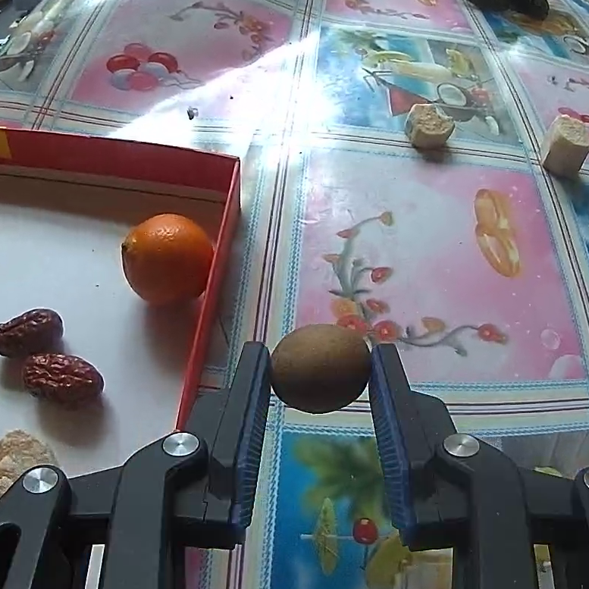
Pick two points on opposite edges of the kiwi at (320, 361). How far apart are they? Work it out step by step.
Actual size ≈ 2.3 cm
Edges: (320, 324), (320, 414)
Apparent size = 414 - 324 = 90 px
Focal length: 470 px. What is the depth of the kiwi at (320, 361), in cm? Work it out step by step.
Distance = focal length * actual size / apparent size = 470 * 2.3 / 90 = 12.0 cm
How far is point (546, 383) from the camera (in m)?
0.172
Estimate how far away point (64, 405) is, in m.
0.143
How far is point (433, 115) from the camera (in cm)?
24.7
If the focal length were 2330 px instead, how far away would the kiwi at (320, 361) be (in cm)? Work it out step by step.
Distance = focal length * actual size / apparent size = 2330 * 2.3 / 90 = 59.5 cm
